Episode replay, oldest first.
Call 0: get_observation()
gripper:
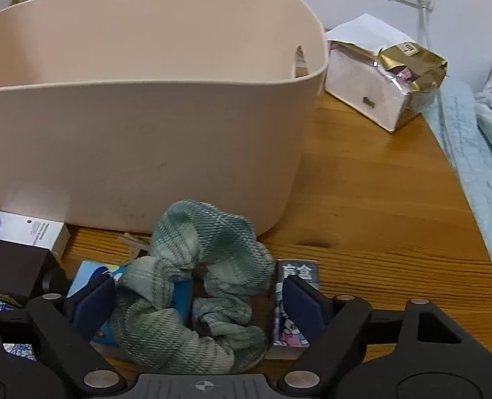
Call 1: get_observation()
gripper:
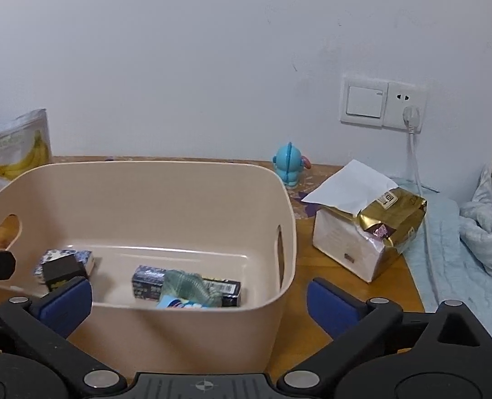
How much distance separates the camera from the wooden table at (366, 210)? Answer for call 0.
24.8 cm

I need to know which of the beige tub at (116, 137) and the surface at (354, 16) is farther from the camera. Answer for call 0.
The surface at (354, 16)

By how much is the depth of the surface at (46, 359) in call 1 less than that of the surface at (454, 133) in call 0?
36.6 cm

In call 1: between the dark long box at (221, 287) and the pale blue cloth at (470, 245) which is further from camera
The pale blue cloth

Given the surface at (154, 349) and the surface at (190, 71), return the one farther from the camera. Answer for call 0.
The surface at (190, 71)

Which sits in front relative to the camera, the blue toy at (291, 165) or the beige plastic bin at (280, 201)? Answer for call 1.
The beige plastic bin

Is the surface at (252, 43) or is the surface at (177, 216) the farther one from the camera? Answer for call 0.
The surface at (252, 43)

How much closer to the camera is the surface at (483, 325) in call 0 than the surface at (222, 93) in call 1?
41.3 cm

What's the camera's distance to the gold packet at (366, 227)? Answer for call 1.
36.3 cm

